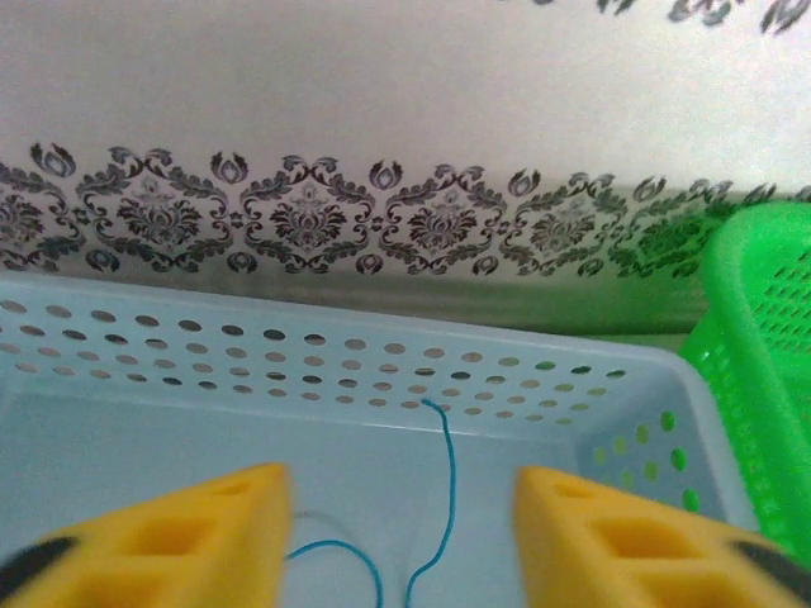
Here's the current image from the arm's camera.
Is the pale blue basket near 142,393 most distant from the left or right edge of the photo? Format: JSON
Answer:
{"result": "right"}
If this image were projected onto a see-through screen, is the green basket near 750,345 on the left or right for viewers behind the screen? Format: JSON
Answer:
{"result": "left"}
